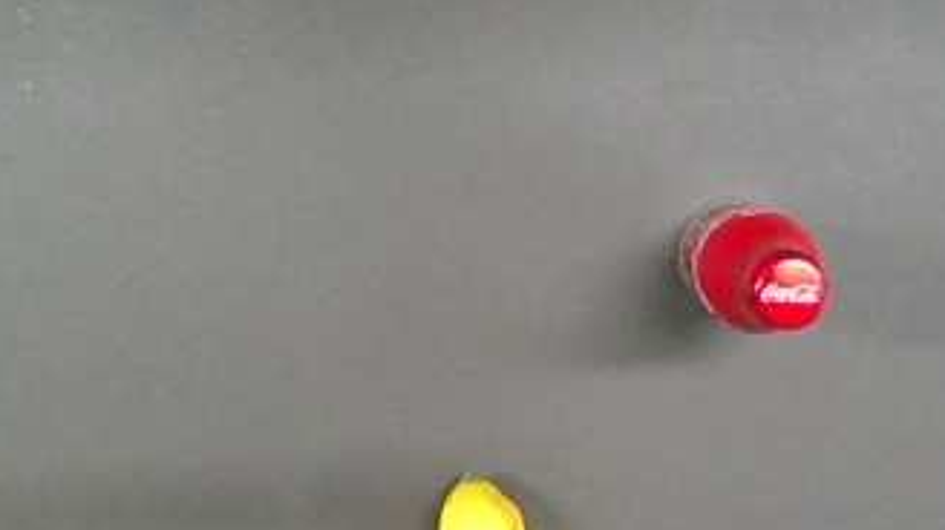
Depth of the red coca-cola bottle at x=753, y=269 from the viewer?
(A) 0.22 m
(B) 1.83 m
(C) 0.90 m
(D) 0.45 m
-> D
